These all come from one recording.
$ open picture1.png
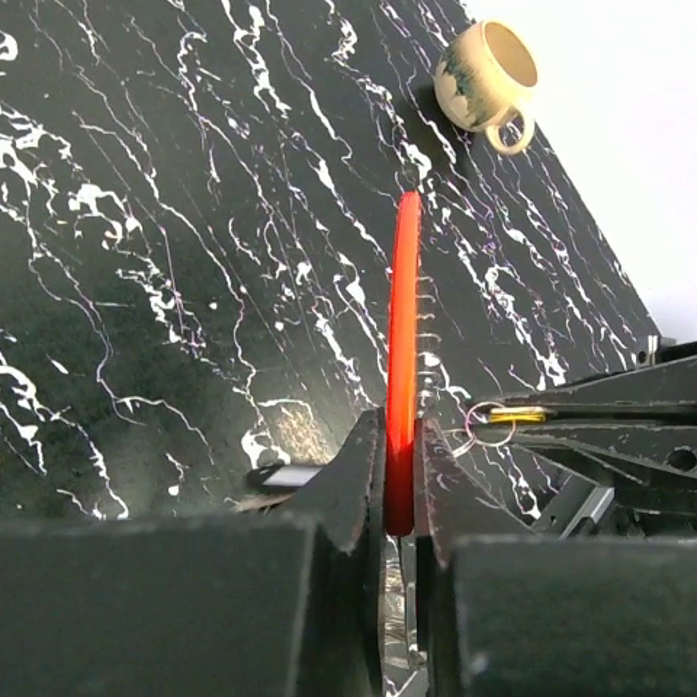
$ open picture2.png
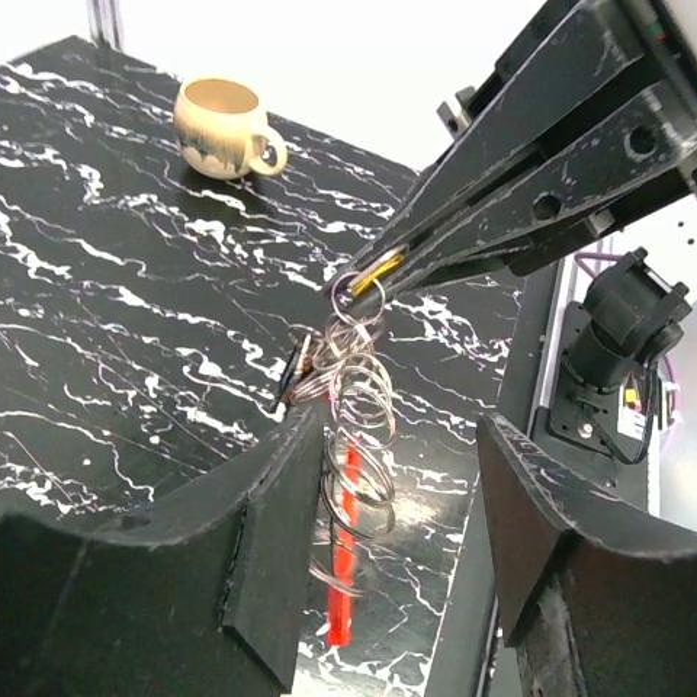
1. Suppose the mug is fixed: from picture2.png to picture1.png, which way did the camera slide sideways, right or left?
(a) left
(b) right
a
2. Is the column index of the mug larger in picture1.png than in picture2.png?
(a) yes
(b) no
a
